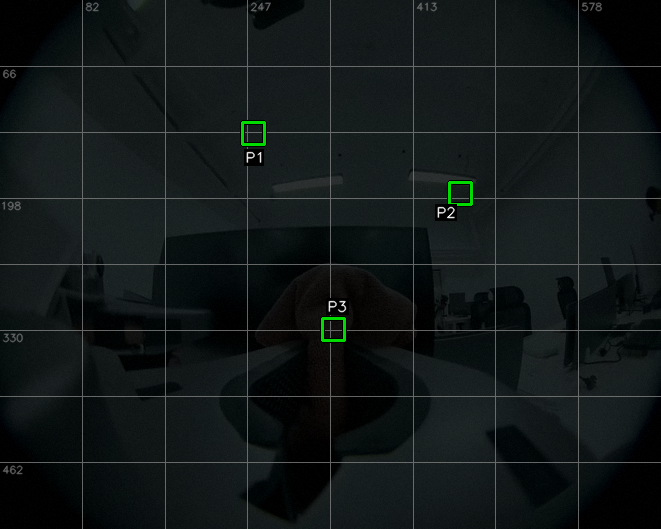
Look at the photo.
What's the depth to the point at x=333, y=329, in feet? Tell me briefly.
Close to 0.3 ft.
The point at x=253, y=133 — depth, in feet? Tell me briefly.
The camera is 6.4 ft from the point at x=253, y=133.
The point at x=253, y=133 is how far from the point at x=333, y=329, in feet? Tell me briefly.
Roughly 9.9 ft in a straight line.
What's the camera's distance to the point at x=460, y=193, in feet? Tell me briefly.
I'd estimate 8.4 ft.
